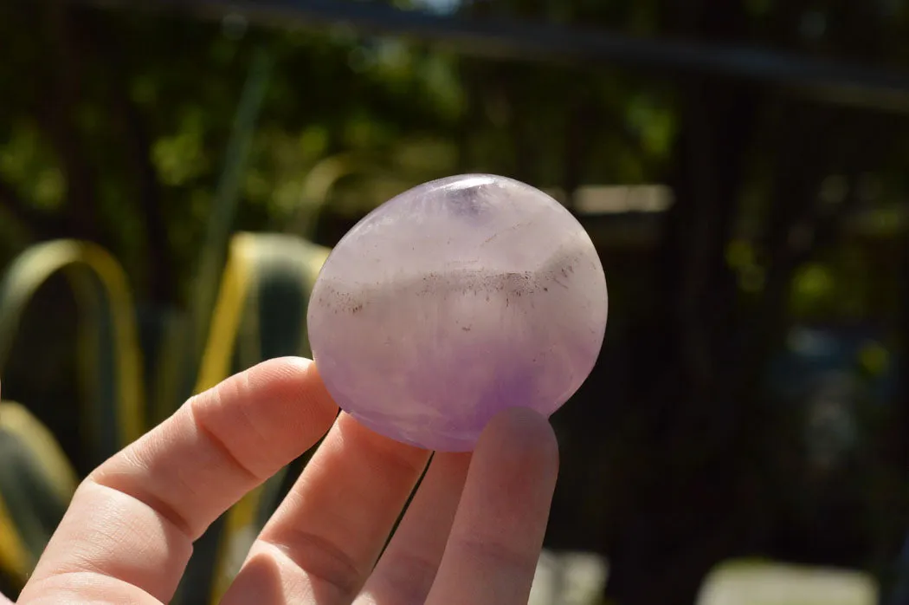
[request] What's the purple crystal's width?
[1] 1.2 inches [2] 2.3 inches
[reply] [2] 2.3 inches
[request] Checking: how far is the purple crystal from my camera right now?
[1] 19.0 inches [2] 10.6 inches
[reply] [2] 10.6 inches
